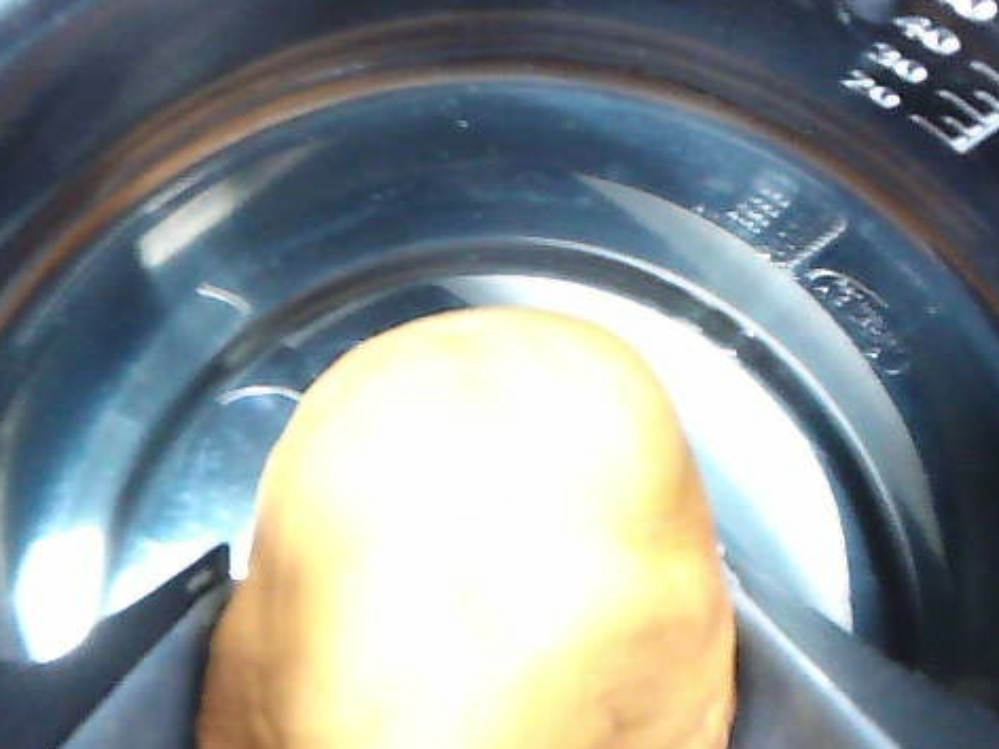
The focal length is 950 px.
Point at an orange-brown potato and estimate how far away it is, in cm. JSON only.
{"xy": [479, 618], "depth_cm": 8.8}
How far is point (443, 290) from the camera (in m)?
0.167
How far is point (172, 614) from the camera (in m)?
0.110
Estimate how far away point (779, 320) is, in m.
0.159
